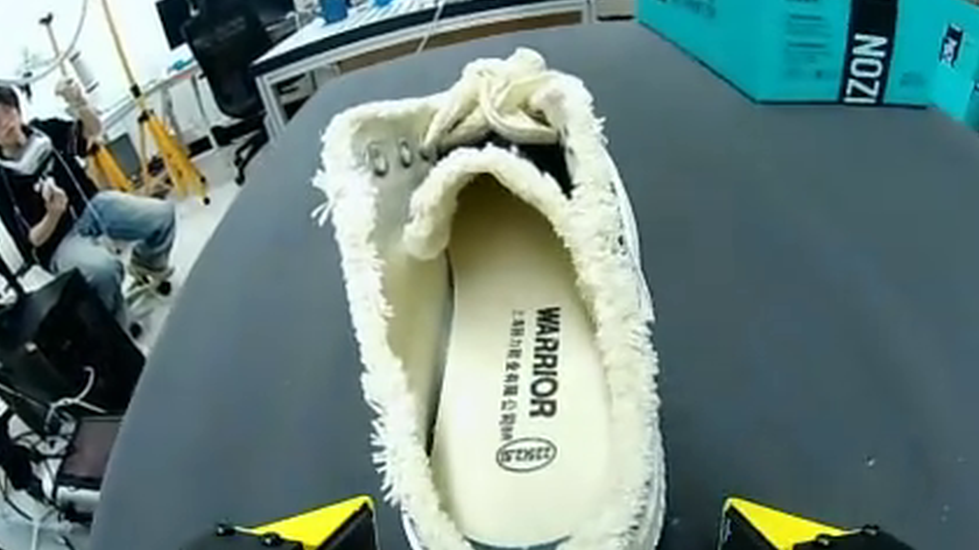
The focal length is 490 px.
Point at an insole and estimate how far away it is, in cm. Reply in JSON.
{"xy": [520, 411], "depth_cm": 14.5}
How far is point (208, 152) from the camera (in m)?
2.991
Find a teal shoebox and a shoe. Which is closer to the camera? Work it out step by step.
Teal shoebox: at (791, 17), depth ≈ 29.8 cm
Shoe: at (562, 506), depth ≈ 12.1 cm
Compare the depths: 12.1 < 29.8
Closer to the camera: shoe
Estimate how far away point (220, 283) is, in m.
0.264
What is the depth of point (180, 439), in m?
0.182
